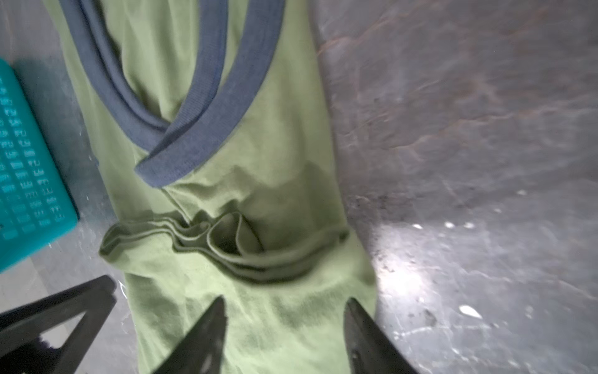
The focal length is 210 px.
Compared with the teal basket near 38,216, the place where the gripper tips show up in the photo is lower.
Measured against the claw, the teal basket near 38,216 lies left.
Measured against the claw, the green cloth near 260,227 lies left.
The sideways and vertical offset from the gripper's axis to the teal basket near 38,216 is 27.2 cm left and 4.3 cm down.
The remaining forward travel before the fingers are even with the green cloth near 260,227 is 4.3 cm.
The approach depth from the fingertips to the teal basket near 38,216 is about 13.4 cm.
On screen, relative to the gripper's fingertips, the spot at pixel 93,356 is lower.
